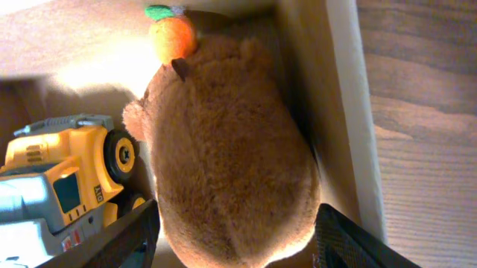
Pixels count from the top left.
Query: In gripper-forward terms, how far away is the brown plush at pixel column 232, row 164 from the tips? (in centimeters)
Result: approximately 1.3 centimetres
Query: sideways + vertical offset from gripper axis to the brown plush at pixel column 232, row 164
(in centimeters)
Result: left: 0.2 centimetres, up: 1.9 centimetres
